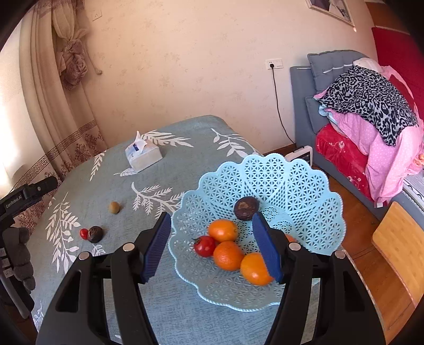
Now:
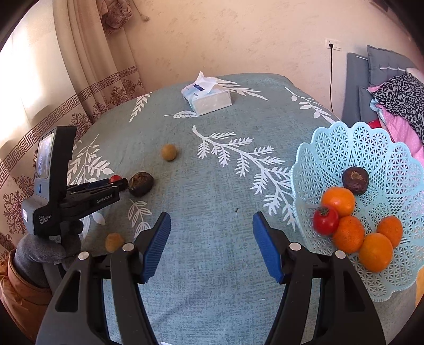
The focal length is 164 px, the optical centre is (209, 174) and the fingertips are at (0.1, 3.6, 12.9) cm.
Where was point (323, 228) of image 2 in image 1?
[201, 253]
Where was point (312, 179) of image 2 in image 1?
[202, 216]
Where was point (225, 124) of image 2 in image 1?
[153, 178]
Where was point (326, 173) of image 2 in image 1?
[219, 208]
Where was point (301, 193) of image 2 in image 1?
[188, 228]
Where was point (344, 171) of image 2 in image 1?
[236, 203]
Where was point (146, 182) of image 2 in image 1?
[97, 233]
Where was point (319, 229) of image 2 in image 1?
[199, 254]
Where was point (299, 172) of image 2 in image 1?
[185, 213]
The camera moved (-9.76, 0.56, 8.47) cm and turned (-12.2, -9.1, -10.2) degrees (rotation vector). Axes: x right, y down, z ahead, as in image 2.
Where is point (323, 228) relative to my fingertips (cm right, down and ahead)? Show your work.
In image 1: (201, 253)
Lens distortion: too large to triangulate
Depth by eye ≈ 11.5 cm
Right of the camera ≈ 10.3 cm
Down from the camera ≈ 4.9 cm
Offset = (right, down, depth) - fingertips = (10.3, 4.9, 11.5) - (0.1, 3.6, 12.9) = (10.2, 1.3, -1.4) cm
Would closing now pinch that exact spot? no
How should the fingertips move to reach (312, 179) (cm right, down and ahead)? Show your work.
In image 1: (202, 216)
Lens distortion: too large to triangulate
Depth by eye ≈ 16.1 cm
Right of the camera ≈ 11.7 cm
Down from the camera ≈ 0.5 cm
Offset = (right, down, depth) - fingertips = (11.7, 0.5, 16.1) - (0.1, 3.6, 12.9) = (11.6, -3.1, 3.2) cm
Would closing now pinch that exact spot? no
